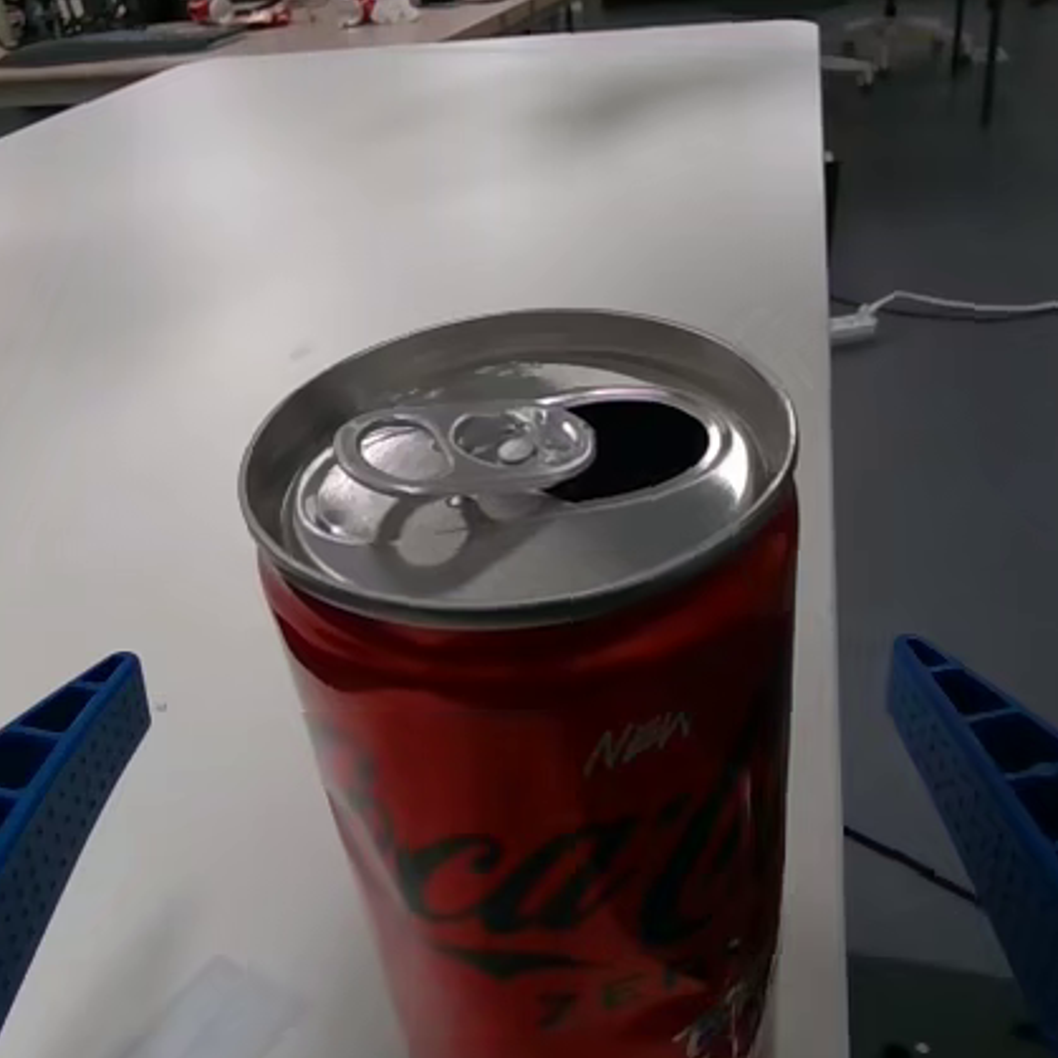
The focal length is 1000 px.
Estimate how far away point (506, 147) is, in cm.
57.3
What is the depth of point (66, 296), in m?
0.439
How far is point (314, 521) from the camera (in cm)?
8.8
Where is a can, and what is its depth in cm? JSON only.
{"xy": [541, 645], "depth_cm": 7.8}
